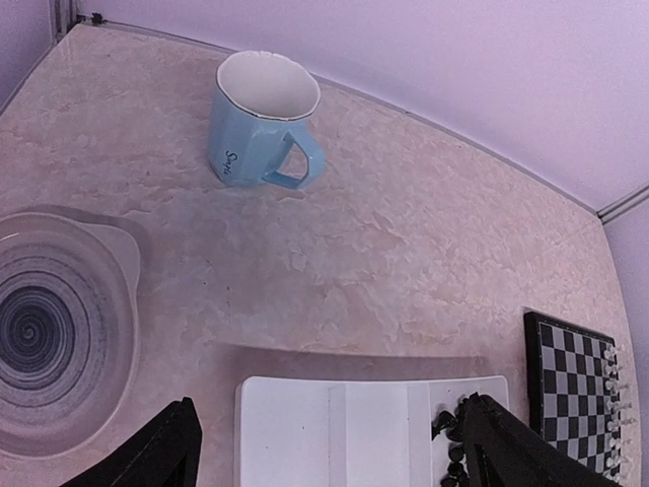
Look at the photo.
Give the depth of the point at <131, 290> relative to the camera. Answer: about 9.0 inches
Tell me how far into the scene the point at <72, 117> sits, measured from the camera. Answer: about 11.3 inches
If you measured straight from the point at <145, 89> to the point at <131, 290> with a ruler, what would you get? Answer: about 9.3 inches
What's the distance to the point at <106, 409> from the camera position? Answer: about 7.8 inches
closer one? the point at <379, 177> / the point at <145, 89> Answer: the point at <145, 89>
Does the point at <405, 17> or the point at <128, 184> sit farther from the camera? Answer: the point at <405, 17>
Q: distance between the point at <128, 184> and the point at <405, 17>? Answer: about 14.8 inches
